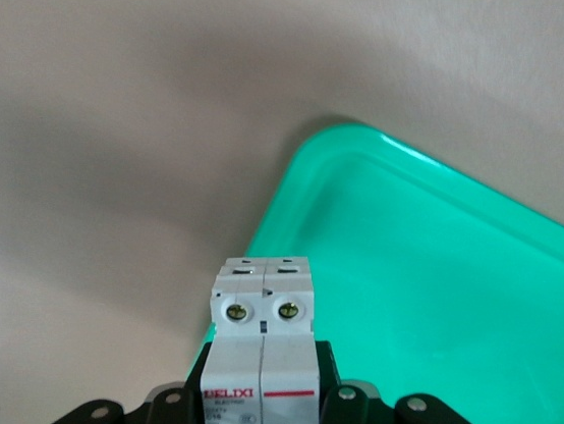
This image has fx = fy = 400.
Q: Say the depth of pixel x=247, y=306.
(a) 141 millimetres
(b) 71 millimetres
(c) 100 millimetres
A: (a)
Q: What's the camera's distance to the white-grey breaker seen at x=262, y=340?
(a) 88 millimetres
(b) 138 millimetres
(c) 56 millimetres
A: (b)
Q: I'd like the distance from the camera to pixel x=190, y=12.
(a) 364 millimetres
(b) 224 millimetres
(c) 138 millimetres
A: (b)
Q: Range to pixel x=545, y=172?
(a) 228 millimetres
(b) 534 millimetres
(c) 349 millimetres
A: (a)
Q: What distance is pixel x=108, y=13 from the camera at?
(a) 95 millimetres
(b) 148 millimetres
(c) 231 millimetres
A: (c)
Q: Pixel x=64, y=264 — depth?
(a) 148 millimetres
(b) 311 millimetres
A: (b)
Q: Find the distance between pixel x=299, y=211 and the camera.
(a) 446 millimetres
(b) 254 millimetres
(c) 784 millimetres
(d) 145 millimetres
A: (b)
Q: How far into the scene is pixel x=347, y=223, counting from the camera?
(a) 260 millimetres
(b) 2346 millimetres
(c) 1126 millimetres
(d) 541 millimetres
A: (a)
